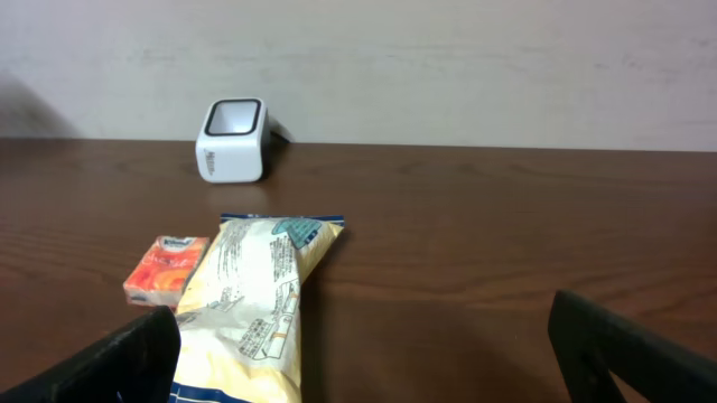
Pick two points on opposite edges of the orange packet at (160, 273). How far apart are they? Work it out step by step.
True size ≈ 7.0 cm
Opposite edges: (144, 304), (179, 238)
Apparent size = √((179 - 144)² + (304 - 238)²) = 75 px
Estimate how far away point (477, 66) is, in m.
0.520
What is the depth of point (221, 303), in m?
0.272
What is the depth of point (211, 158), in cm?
47.6
